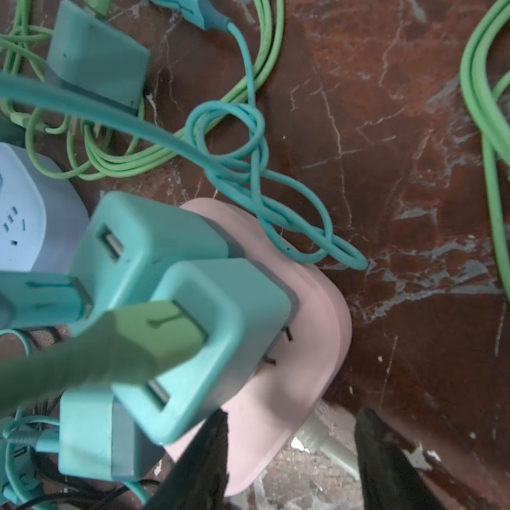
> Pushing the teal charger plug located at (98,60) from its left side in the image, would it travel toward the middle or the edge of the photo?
the middle
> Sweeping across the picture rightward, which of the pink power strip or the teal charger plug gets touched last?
the pink power strip
